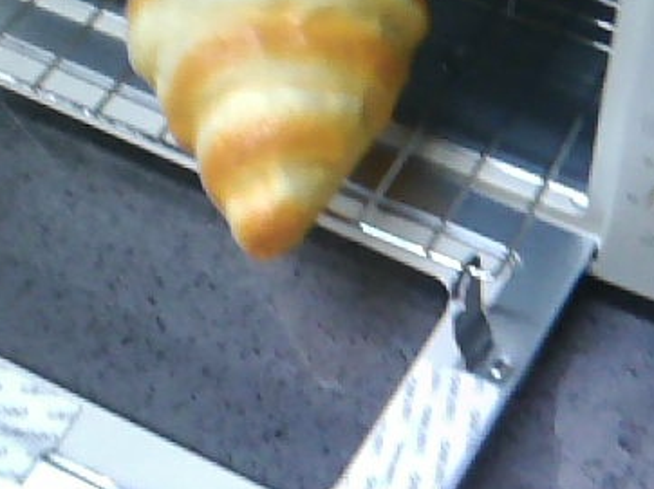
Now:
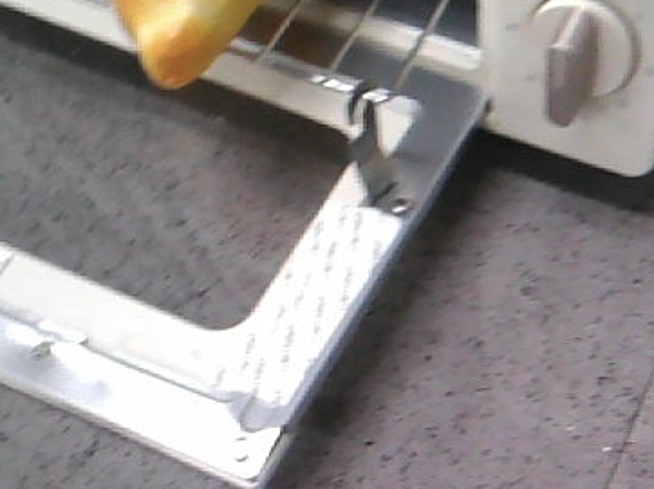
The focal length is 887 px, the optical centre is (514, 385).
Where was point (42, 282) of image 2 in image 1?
[116, 438]
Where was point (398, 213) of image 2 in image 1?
[496, 380]
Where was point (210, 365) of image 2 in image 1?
out of view
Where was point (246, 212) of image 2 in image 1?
[326, 340]
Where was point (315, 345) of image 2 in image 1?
out of view
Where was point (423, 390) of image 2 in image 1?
out of view
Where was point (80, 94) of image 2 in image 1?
[152, 200]
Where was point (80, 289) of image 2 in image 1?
[156, 448]
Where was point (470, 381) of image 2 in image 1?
out of view
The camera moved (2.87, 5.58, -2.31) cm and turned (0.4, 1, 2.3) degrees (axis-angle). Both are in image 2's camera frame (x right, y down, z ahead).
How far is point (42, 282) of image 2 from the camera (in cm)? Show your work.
Match in image 1: (116, 438)
Lens distortion: small
Corrected for the turn = (116, 438) rotated by (-0.4, -1, -2.3) degrees = (100, 461)
Parallax in y = 461 - 282 = 179 px
Pixels from centre = 461 - 385 = 76 px
Depth = (focal length · move down - pixels from centre · move ahead) / parallax = (887 · 5.58 - 76 · (-2.31)) / 179 = (4949.46 - (-175.56)) / 179 = 5125.02 / 179 = 28.6 cm
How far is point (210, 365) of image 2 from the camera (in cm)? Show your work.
Match in image 1: out of view, so can't triangulate
Estimated depth ≈ 27.7 cm
